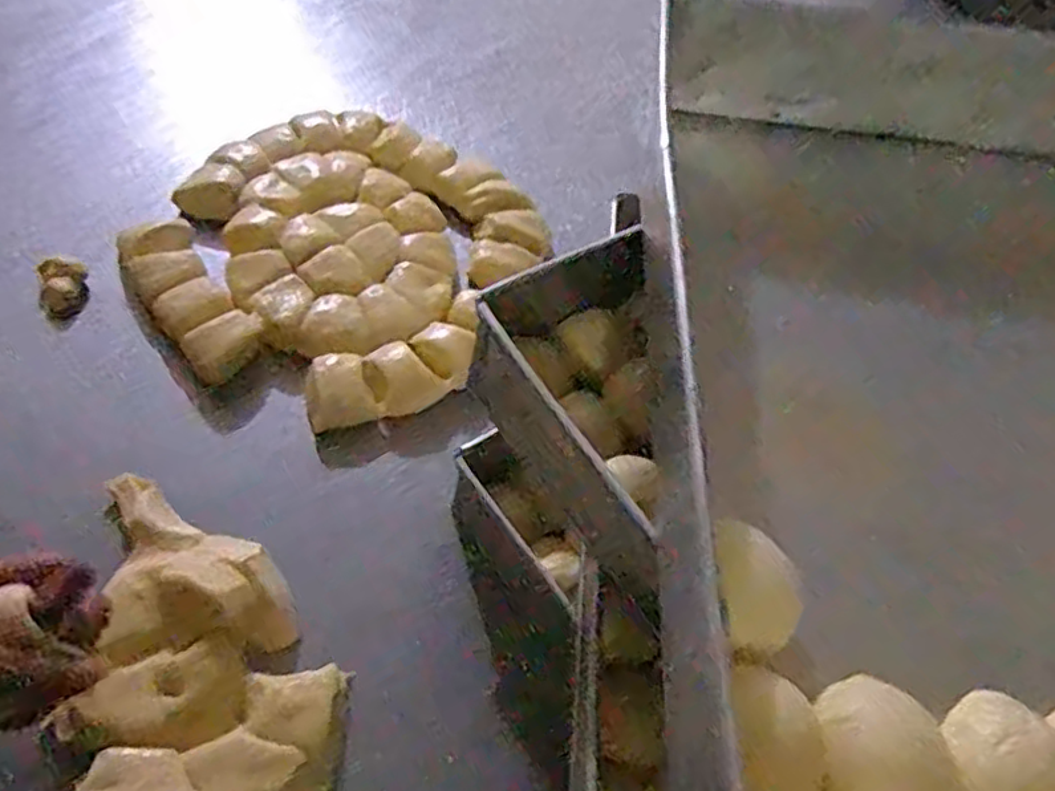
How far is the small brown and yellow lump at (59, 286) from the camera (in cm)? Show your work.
Opposite edges: (59, 256), (59, 324)
Real span ≈ 4.8 cm
Span in the image = 324 - 256 = 68 px
Focal length ≈ 810 px
Depth = focal length * real span / span in the image = 810 * 4.8 / 68 = 57.2 cm
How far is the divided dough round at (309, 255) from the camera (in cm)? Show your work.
Opposite edges: (210, 388), (470, 159)
Real span ≈ 26.5 cm
Span in the image = sqrt((470 - 210)^2 + (388 - 159)^2) = 346 px
Depth = focal length * real span / span in the image = 810 * 26.5 / 346 = 62.0 cm
